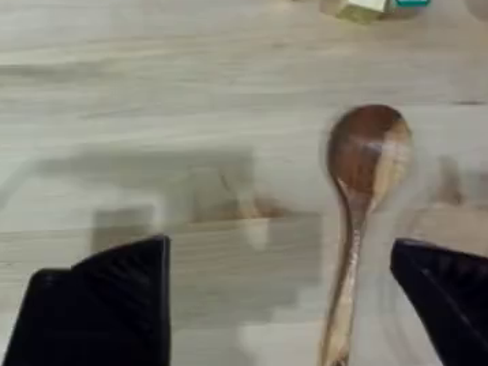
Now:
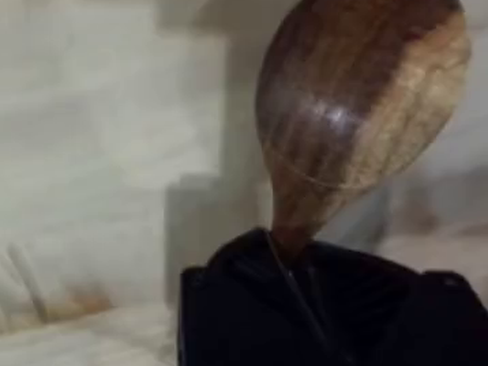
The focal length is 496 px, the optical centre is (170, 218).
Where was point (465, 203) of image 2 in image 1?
[477, 190]
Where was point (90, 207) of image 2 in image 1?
[278, 154]
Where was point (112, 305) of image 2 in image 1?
[277, 216]
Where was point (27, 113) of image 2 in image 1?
[258, 98]
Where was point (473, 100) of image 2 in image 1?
[482, 134]
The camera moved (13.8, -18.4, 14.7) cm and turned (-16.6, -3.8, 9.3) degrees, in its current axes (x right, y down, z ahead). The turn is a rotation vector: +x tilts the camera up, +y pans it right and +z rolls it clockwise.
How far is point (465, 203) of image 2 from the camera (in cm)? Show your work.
In image 1: (477, 190)
Lens distortion: small
Corrected for the turn = (477, 190) rotated by (16.6, 3.8, -9.3) degrees = (529, -26)
Disparity in y = -26 - 203 = -229 px
Pixels from centre = -26 - 218 = -244 px
Depth = (focal length × move down - pixels from centre × move ahead) / disparity = (496 × (-18.4) - (-244) × 14.7) / (-229) = (-9126.4 - (-3586.8)) / (-229) = -5539.6 / (-229) = 24.2 cm
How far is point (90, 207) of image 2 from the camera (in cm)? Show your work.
In image 1: (278, 154)
Lens distortion: small
Corrected for the turn = (278, 154) rotated by (16.6, 3.8, -9.3) degrees = (299, -26)
Disparity in y = -26 - 207 = -233 px
Pixels from centre = -26 - 218 = -244 px
Depth = (focal length × move down - pixels from centre × move ahead) / disparity = (496 × (-18.4) - (-244) × 14.7) / (-233) = (-9126.4 - (-3586.8)) / (-233) = -5539.6 / (-233) = 23.8 cm
